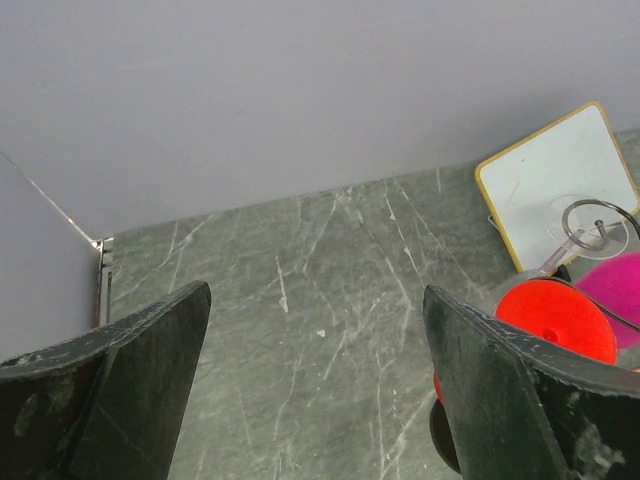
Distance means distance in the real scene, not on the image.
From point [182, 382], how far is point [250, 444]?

Straight line: 46.2 cm.

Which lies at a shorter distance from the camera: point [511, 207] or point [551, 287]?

Should be point [551, 287].

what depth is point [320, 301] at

Somewhere near 62.9 cm.

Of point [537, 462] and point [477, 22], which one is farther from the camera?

Point [477, 22] is the farther one.

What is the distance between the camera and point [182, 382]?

The camera is 12.2 cm from point [182, 382].

